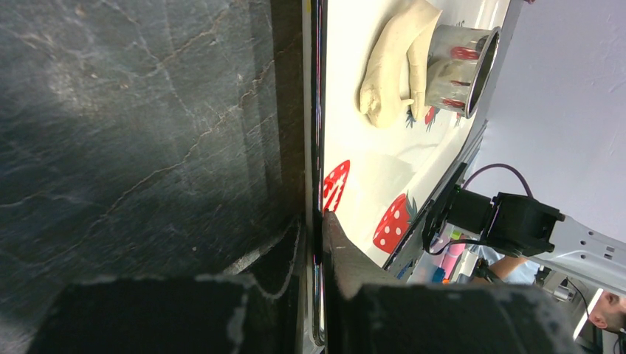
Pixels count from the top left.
**1 inch forward along the gripper axis — would that still leave it short of the strawberry-print tray at (385, 164)?**
Yes

**Is the strawberry-print tray at (385, 164) to the gripper's left or to its right?**
Right

